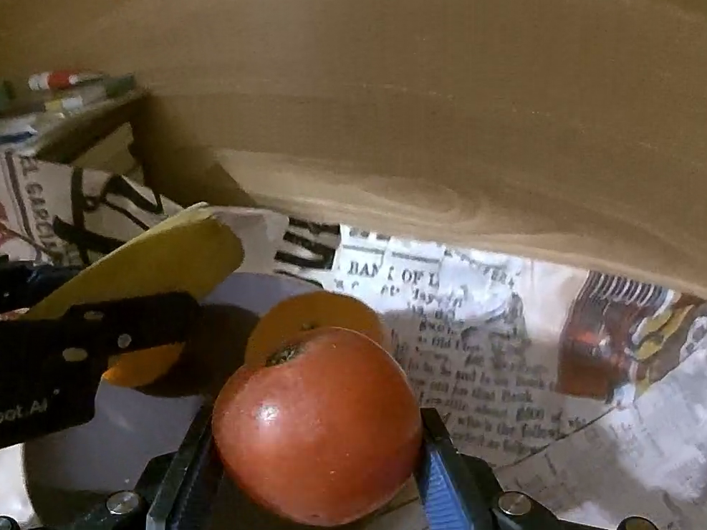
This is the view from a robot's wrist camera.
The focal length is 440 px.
Input: Is the reddish tomato @ (x=317, y=432) small enough across to fit a 4 inches opening?
Options: No | Yes
Output: Yes
Input: What distance separates the reddish tomato @ (x=317, y=432) from the camera?
Options: 1.8 inches | 12.8 inches | 3.4 inches | 6.6 inches
Output: 3.4 inches
